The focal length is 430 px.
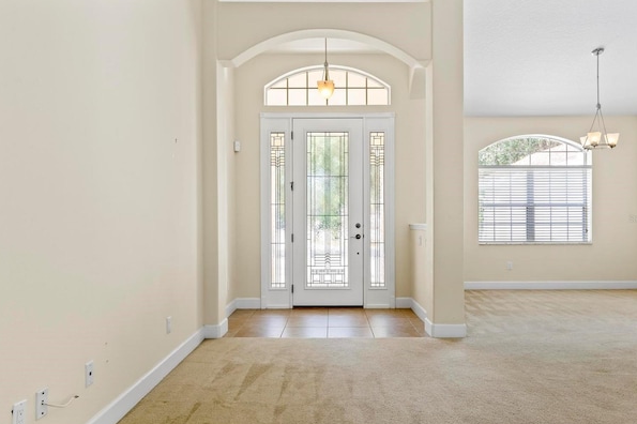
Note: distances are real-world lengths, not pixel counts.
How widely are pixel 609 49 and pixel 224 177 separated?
491 cm

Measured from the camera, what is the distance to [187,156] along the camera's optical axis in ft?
12.0

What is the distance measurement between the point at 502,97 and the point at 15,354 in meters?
6.52

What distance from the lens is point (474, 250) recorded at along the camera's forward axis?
695 centimetres

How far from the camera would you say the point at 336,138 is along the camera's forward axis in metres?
5.59

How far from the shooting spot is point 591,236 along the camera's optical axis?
6936mm

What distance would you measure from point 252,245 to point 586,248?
5317 mm

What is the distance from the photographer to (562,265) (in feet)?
22.7

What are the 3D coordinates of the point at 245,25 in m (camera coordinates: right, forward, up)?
(-0.68, 4.11, 1.75)

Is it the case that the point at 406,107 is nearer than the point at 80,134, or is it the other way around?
the point at 80,134

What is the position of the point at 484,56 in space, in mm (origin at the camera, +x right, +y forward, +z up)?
(2096, 5490, 1965)

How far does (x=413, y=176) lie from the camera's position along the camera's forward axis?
5.53 meters

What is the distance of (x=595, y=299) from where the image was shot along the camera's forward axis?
19.7ft

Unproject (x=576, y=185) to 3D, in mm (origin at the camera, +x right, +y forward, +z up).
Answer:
(4201, 7029, 426)

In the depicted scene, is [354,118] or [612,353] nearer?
[612,353]

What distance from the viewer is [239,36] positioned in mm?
4118

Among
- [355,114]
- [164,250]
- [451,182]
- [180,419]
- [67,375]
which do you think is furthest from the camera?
[355,114]

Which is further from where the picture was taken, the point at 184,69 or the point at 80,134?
the point at 184,69

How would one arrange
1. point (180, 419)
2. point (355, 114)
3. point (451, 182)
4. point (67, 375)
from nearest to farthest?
point (67, 375) → point (180, 419) → point (451, 182) → point (355, 114)

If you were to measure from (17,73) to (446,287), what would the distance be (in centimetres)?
352

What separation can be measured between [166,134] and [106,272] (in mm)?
1240

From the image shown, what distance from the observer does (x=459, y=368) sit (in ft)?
10.5

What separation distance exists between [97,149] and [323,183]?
3.57m
